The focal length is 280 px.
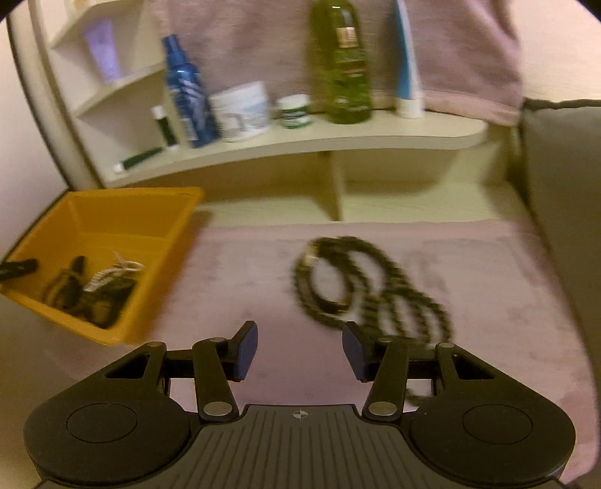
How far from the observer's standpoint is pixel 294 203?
0.359 m

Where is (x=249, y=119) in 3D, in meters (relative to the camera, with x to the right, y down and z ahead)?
(-0.052, -0.151, 0.273)

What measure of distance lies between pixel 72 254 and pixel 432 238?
0.508m

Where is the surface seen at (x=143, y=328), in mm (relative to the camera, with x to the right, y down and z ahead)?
(-156, 70, 246)

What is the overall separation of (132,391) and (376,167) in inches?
14.18

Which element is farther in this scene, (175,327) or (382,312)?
(175,327)

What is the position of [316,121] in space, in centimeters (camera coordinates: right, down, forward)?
(2.0, -15.2, 28.3)

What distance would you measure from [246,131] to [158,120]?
148 millimetres

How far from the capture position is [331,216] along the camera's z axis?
1.041 ft

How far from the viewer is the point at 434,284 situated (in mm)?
219

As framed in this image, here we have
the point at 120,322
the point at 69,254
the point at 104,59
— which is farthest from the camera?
the point at 69,254

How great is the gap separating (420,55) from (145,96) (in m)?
0.384

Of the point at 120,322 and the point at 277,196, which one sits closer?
the point at 120,322

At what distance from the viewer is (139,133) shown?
1.248 ft

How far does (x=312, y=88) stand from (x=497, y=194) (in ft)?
0.880

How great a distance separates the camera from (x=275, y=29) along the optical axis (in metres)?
0.232

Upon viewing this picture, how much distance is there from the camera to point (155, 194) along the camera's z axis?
32.2 cm

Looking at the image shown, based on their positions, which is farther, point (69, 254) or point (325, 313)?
point (69, 254)

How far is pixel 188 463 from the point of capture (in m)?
0.038

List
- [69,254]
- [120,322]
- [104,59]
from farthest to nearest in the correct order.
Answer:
[69,254] > [104,59] > [120,322]

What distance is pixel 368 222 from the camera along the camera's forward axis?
29.6 cm

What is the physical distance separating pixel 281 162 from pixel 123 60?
300 millimetres

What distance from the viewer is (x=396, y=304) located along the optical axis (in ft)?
0.698
